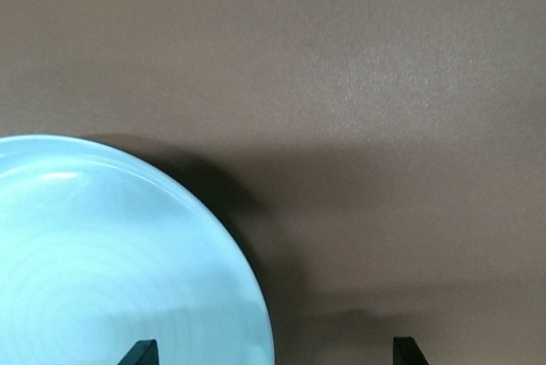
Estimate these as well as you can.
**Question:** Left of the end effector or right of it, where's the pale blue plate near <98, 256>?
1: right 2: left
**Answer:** 2: left

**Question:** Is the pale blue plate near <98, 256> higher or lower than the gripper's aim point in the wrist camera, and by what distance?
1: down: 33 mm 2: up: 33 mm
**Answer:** 2: up: 33 mm

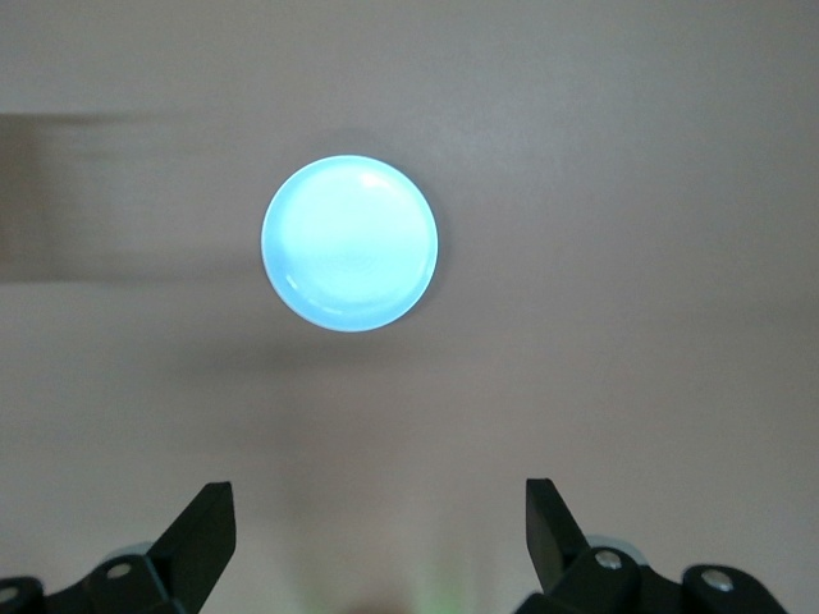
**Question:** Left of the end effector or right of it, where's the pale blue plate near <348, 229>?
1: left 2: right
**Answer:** 1: left

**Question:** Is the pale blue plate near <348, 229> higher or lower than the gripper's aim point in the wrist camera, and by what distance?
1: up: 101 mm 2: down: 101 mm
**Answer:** 1: up: 101 mm

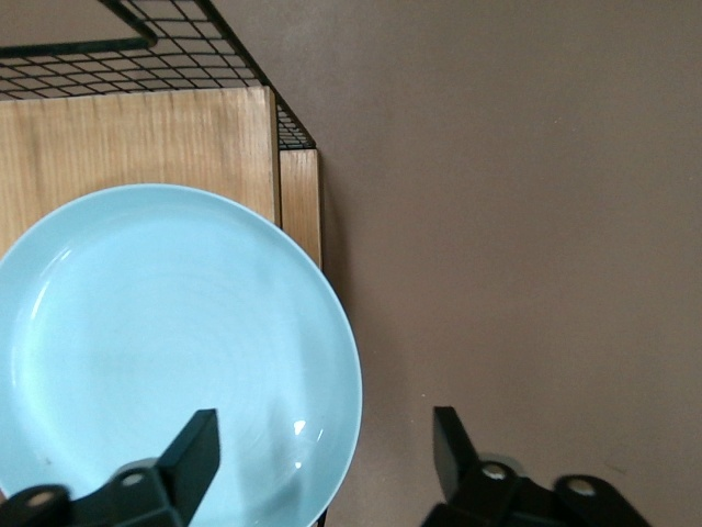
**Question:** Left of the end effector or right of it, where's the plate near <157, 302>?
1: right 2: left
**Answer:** 2: left

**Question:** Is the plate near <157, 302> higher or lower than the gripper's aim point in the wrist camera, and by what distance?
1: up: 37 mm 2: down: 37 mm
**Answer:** 1: up: 37 mm

